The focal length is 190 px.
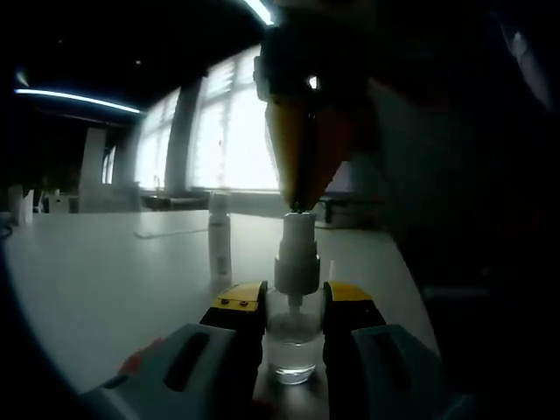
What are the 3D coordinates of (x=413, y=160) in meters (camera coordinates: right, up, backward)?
(0.821, 0.263, -0.967)

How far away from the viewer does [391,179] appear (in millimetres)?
1060

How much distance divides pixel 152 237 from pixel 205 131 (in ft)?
6.602

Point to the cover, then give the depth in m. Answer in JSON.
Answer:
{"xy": [297, 262], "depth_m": 0.081}

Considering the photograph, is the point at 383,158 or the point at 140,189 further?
the point at 140,189

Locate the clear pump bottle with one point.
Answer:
(293, 336)

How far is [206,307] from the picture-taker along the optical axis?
15.8 centimetres

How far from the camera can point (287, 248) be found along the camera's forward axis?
0.273 feet

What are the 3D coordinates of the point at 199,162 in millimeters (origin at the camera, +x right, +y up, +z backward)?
(-1055, 478, -2057)

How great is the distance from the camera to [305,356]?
10.2 centimetres

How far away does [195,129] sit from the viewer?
83.84 inches

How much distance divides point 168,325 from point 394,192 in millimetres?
1249

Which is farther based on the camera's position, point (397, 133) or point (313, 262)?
point (397, 133)

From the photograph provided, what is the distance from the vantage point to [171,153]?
230.4 cm

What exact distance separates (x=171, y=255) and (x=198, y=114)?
2.453 m

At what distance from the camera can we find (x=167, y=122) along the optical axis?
251.8cm

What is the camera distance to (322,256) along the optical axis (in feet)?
1.198
